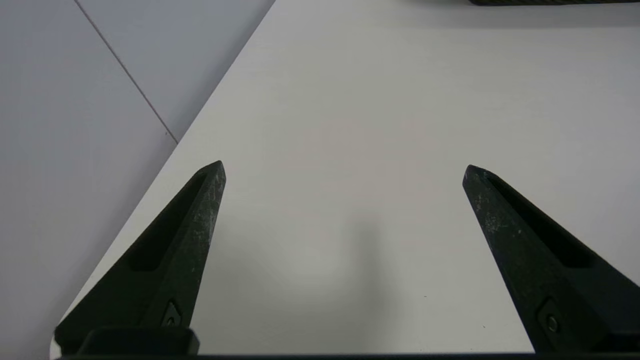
| range to the spot at <544, 151> (centimetres) | 23.6 |
| depth of the spot at <139, 179> (centimetres) | 27.6 |
| distance from camera to the spot at <275, 177> (centimetres) | 26.0 |
| depth at the spot at <83, 23> (centimetres) | 21.9 |
| depth of the spot at <128, 26> (centimetres) | 24.9 |
| distance between the spot at <139, 179> and the spot at <488, 156> (centimetres) | 28.5 |
| the spot at <488, 156> camera depth (centimetres) | 24.1 |
| the spot at <425, 168> z-depth (centimetres) | 24.3 |
